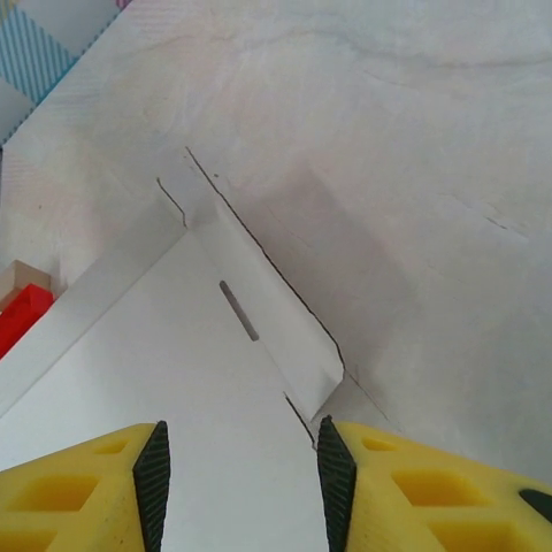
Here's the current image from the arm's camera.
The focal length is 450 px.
What's the camera's distance to the box at pixel (20, 275)? Use a full sentence.
Answer:
From the lens, the box at pixel (20, 275) is about 0.346 m away.
Say whether the box at pixel (20, 275) is left of the gripper. Write 1 for yes and 0 for no.
Answer:
1
